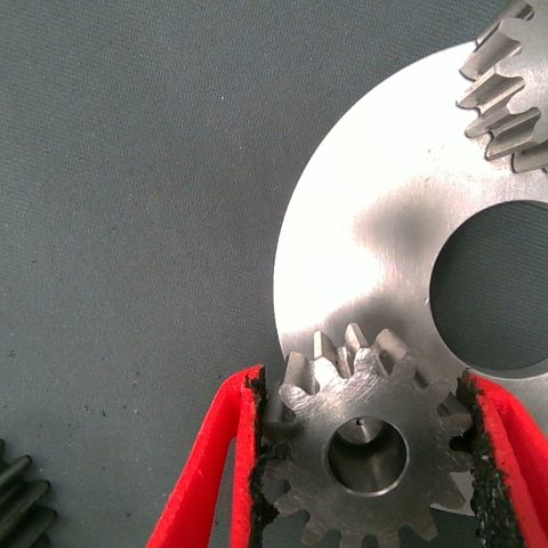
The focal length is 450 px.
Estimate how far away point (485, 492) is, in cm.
7.3
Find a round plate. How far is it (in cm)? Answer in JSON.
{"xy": [357, 247], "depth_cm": 12.2}
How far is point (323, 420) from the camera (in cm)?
7.9
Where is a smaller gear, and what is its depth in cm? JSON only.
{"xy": [362, 445], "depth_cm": 8.9}
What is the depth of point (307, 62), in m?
0.123
